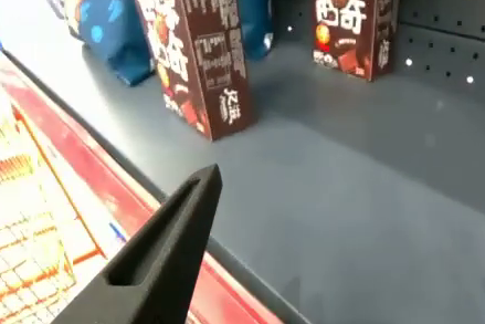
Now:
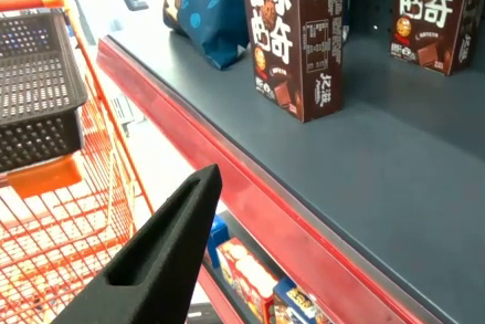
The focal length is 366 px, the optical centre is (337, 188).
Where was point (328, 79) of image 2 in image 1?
[234, 94]
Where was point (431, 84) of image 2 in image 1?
[352, 92]
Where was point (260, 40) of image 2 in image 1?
[159, 55]
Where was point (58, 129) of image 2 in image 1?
out of view
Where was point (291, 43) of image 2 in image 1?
[186, 59]
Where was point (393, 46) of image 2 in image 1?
[316, 54]
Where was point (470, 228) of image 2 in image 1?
[375, 245]
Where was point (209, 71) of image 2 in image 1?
[120, 88]
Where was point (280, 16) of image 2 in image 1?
[171, 30]
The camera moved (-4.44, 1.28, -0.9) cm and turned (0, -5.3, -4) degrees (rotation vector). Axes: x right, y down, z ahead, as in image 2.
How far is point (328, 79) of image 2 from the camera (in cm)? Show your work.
In image 1: (234, 94)
Lens distortion: small
Without the rotation = (234, 94) rotated by (0, 5.3, 4) degrees = (276, 90)
Parallax in x = 276 - 328 = -52 px
Pixels from centre = 276 - 337 = -61 px
Depth = (focal length * move right - pixels from centre * move ahead) / parallax = (366 * (-4.44) - (-61) * (-0.9)) / (-52) = (-1625.04 - 54.9) / (-52) = -1679.94 / (-52) = 32.3 cm
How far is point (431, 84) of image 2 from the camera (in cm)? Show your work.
In image 1: (352, 92)
Lens distortion: small
Without the rotation = (352, 92) rotated by (0, 5.3, 4) degrees = (393, 94)
Parallax in x = 393 - 431 = -38 px
Pixels from centre = 393 - 337 = 56 px
Depth = (focal length * move right - pixels from centre * move ahead) / parallax = (366 * (-4.44) - 56 * (-0.9)) / (-38) = (-1625.04 - (-50.4)) / (-38) = -1574.64 / (-38) = 41.4 cm
